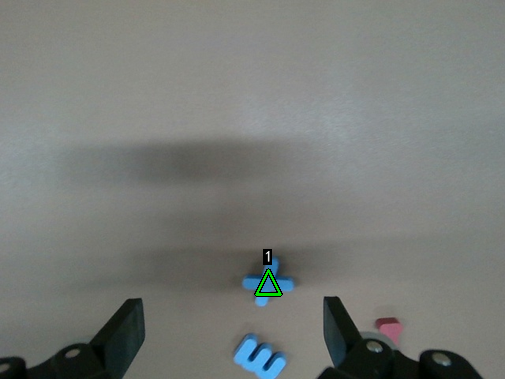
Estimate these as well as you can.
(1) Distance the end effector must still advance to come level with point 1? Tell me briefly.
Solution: Roughly 5.8cm.
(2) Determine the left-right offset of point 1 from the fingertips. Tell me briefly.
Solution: 2.2cm right, approximately.
